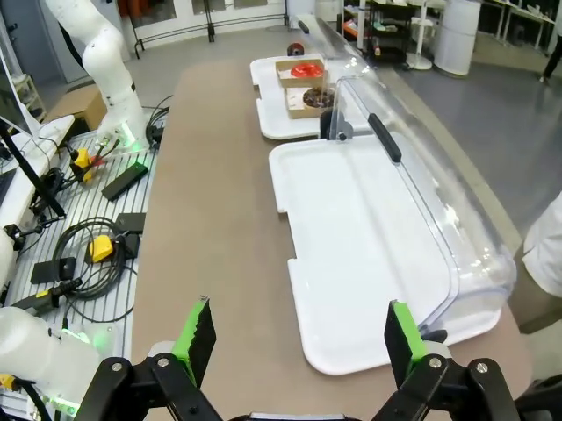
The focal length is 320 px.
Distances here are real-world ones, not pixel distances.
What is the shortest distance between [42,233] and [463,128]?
2552 millimetres

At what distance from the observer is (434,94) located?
2.409 m

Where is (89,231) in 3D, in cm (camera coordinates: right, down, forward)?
(-51.5, 3.5, 74.2)

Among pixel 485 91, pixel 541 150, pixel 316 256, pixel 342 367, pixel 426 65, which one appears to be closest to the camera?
pixel 342 367

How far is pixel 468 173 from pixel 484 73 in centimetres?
206.8

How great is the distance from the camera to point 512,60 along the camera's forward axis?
3.235 metres

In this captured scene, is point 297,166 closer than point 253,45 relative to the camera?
Yes

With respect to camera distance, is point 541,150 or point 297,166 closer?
point 297,166

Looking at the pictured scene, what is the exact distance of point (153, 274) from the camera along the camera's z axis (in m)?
0.498

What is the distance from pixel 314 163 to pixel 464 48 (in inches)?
122.31

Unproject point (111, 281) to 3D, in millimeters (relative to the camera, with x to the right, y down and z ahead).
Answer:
(-390, 146, 644)

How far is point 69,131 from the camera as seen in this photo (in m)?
1.074

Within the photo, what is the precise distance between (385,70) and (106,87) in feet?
8.734

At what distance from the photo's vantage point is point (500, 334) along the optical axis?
1.256 ft

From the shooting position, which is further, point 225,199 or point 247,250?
point 225,199

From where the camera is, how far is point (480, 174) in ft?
5.688

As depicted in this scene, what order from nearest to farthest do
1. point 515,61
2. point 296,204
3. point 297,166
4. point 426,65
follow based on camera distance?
point 296,204 → point 297,166 → point 426,65 → point 515,61

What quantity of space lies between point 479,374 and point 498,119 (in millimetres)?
2878

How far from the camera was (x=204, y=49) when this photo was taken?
11.341 ft

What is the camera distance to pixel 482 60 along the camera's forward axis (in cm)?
310.4

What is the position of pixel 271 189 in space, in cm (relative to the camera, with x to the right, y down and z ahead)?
(-1.9, -5.4, 60.5)

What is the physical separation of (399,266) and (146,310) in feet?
1.332

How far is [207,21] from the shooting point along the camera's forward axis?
3640 mm
